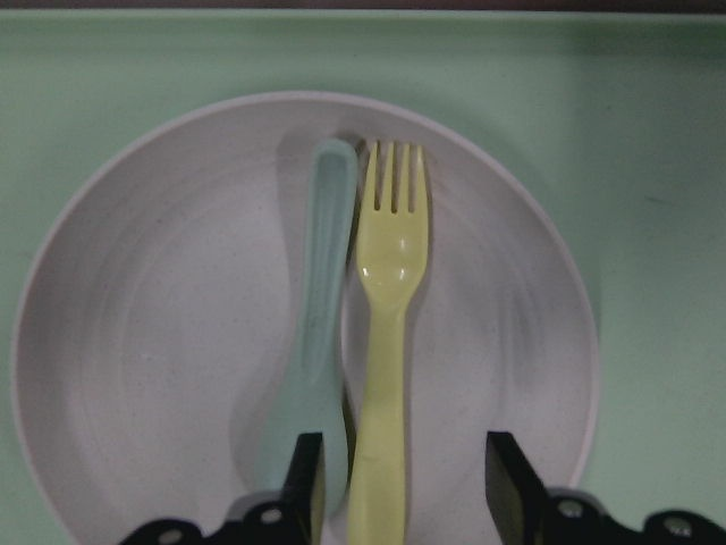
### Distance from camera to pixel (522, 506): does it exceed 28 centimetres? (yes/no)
No

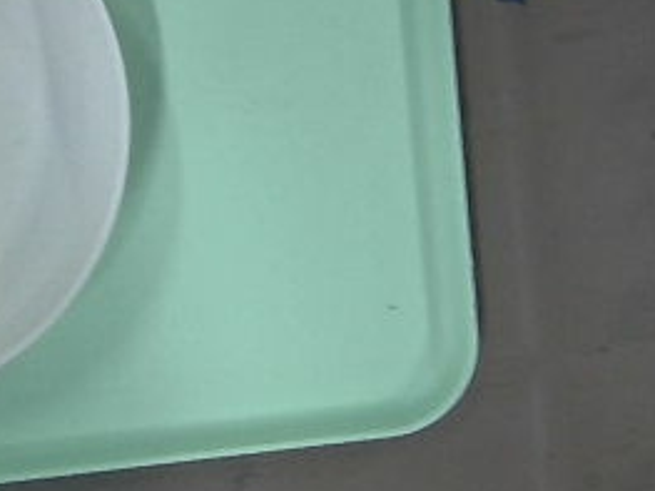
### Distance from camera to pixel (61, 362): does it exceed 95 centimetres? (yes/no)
No

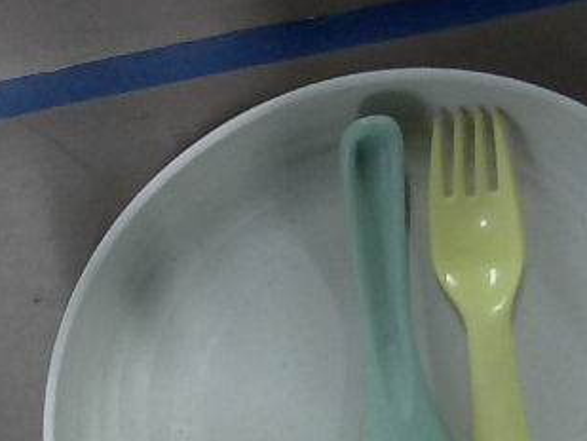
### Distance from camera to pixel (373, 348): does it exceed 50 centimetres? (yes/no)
No

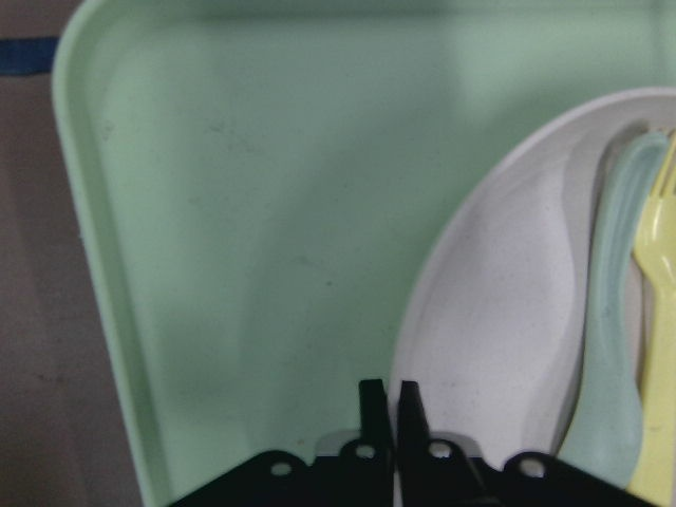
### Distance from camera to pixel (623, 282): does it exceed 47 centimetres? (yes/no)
No

